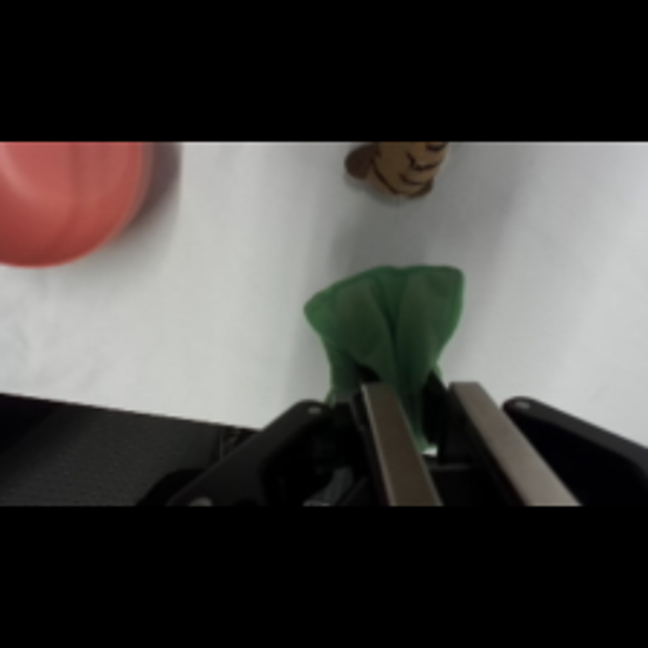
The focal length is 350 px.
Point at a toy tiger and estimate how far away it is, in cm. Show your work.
Location: (409, 169)
Opposite edges: (348, 170), (438, 170)
Size in pixels = 438 - 348 = 90 px
Physical size: about 5.6 cm
Distance = focal length * physical size / size in pixels = 350 * 5.6 / 90 = 21.8 cm
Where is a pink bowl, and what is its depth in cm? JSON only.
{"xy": [59, 201], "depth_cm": 26.7}
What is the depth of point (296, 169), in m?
0.266
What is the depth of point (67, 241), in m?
0.253
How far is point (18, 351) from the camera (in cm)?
31.5
